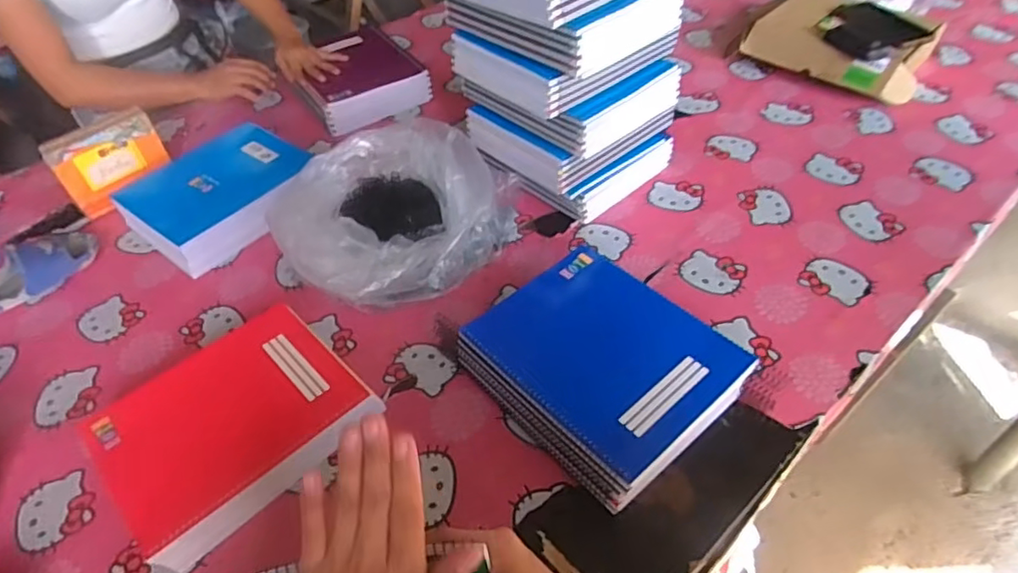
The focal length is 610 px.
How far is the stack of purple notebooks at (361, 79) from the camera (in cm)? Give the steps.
Edge pixels: (308, 104), (414, 57)
Real size: about 23.0 cm
Apparent size = sqrt((414 - 308)^2 + (104 - 57)^2) = 116 px
Distance = focal length * real size / apparent size = 610 * 23.0 / 116 = 120.9 cm
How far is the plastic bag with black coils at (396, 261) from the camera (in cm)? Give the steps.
Edge pixels: (267, 215), (514, 215)
Real size: about 34.8 cm
Apparent size = 514 - 267 = 247 px
Distance = focal length * real size / apparent size = 610 * 34.8 / 247 = 85.9 cm
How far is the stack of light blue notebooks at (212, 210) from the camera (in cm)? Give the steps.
Edge pixels: (146, 240), (307, 151)
Real size: about 28.5 cm
Apparent size = sqrt((307 - 146)^2 + (240 - 151)^2) = 184 px
Distance = focal length * real size / apparent size = 610 * 28.5 / 184 = 94.5 cm
